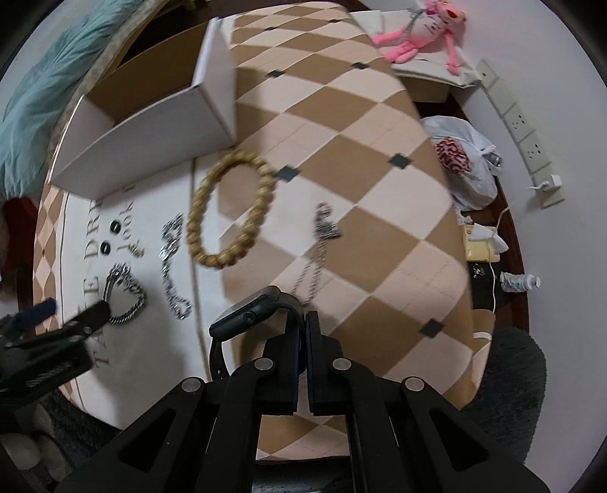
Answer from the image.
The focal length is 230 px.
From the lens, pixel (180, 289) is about 15.5 cm away.
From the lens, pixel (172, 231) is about 16.1 cm away.
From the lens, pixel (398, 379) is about 13.4 cm away.
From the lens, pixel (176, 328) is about 15.2 cm away.
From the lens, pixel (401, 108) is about 15.7 cm away.
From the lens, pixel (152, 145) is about 13.7 cm away.
